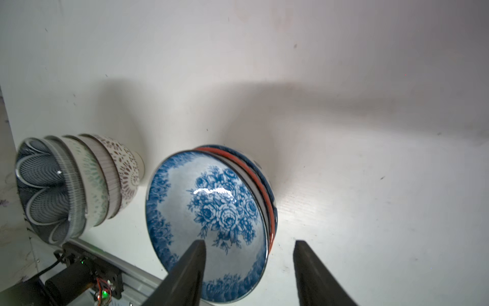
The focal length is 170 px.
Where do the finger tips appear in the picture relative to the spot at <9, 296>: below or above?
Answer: In the picture, the finger tips are above the spot at <9, 296>.
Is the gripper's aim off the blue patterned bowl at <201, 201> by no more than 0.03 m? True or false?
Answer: false
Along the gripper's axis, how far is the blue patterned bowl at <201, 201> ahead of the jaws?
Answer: Ignoring sideways offset, the blue patterned bowl at <201, 201> is ahead of the fingertips along the tool axis by 7.6 cm.
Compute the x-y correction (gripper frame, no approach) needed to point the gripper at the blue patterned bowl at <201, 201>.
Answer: The sideways and vertical offset from the gripper's axis to the blue patterned bowl at <201, 201> is 4.7 cm to the left and 3.5 cm down.
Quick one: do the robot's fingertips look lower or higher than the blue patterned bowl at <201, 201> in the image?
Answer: In the image, the robot's fingertips appear lower than the blue patterned bowl at <201, 201>.
